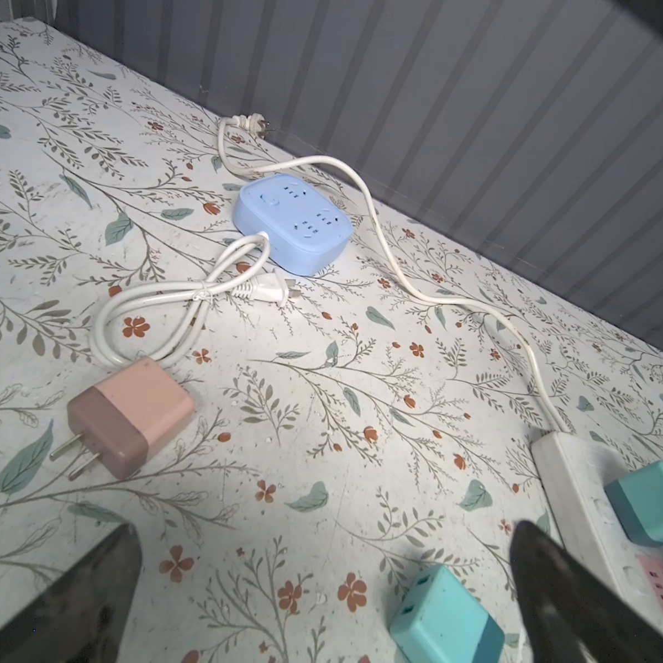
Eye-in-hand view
### Compared with the jaws, is the long white power strip on the left or the right?
[a] right [b] left
a

### How far must the end effector move forward until its tips are level with the teal plug at <657, 503>?
[a] 11.5 centimetres [b] 39.9 centimetres [c] 21.4 centimetres
a

### Forward distance along the gripper's axis, fingertips to the long white power strip?
[a] 22.5 centimetres [b] 15.5 centimetres [c] 7.4 centimetres [d] 10.7 centimetres
b

### Sideways adjustment for the teal plug at <657, 503>?
[a] right: 23.0 centimetres [b] left: 23.0 centimetres
a

